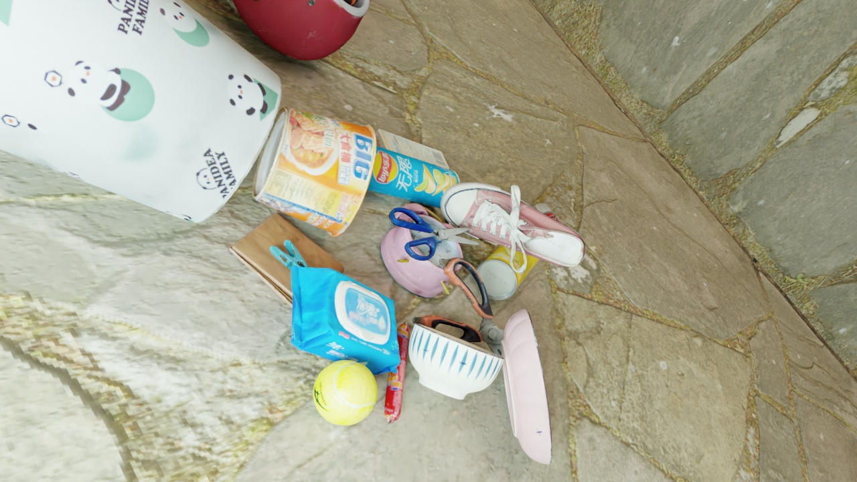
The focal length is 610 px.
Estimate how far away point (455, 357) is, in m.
0.712
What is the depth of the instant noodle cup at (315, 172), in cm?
76.8
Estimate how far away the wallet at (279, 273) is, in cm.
72.8
